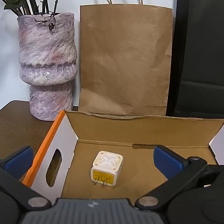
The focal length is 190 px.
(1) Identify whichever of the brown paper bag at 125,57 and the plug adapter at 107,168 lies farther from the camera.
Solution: the brown paper bag
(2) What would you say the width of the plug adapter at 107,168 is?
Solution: about 42 mm
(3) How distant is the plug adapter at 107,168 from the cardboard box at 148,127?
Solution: about 126 mm
